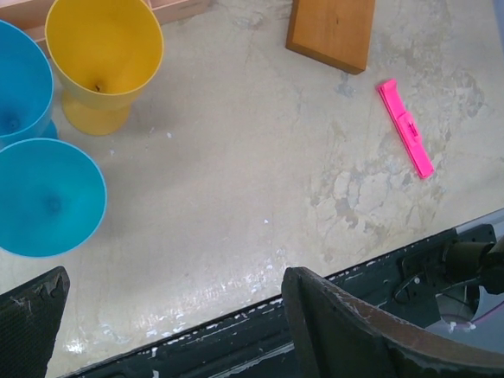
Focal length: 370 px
Which side of the fingers is the yellow cup on, and how far over (cm)?
left 7.9 centimetres
Question for the scene: gripper goes 40 centimetres ahead in its facing direction — is the yellow cup still beyond it?
no
